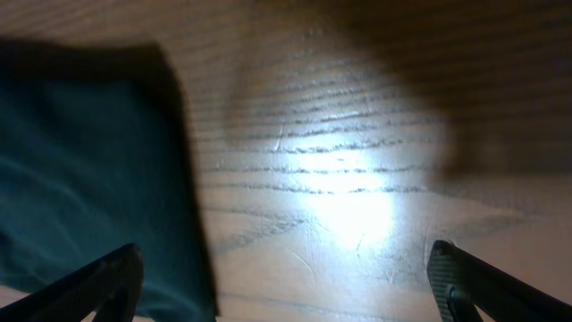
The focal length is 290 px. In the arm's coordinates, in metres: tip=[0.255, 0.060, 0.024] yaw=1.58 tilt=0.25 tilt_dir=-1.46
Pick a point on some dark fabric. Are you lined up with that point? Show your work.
Dark fabric: at (94, 189)
Where the gripper would land: (305, 201)
Gap right in the image ≈ -0.114 m
Gap up in the image ≈ -0.010 m (measured parallel to the ground, though from here the point appears above the landing spot)
Image right, in the arm's axes = (cos(yaw), sin(yaw)) = (cos(1.58), sin(1.58)) = (-0.009, 1.000)
Image up, in the arm's axes = (-sin(yaw), cos(yaw)) = (-1.000, -0.009)
Move = gap right · image right + gap up · image up = -0.114 · (-0.009, 1.000) + (-0.010) · (-1.000, -0.009) = (0.011, -0.114) m
Goal = tip + move = (0.255, 0.060) + (0.011, -0.114) = (0.266, -0.054) m
Distance to move = √(0.011² + (-0.114)²) = 0.115 m
Lined up (within 0.02 m)? 0.115 ≥ 0.02, so no
